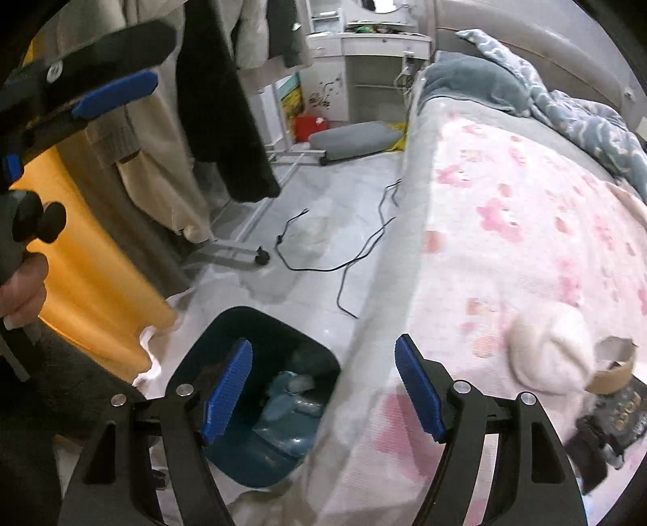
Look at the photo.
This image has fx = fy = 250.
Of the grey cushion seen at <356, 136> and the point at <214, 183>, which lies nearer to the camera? the point at <214, 183>
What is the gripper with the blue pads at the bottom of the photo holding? It is not holding anything between its fingers.
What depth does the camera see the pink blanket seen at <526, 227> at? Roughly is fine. roughly 19 centimeters
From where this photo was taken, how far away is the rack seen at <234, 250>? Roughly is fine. roughly 85 centimeters
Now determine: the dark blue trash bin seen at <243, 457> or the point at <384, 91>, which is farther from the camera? the point at <384, 91>
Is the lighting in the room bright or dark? Bright
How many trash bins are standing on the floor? One bin
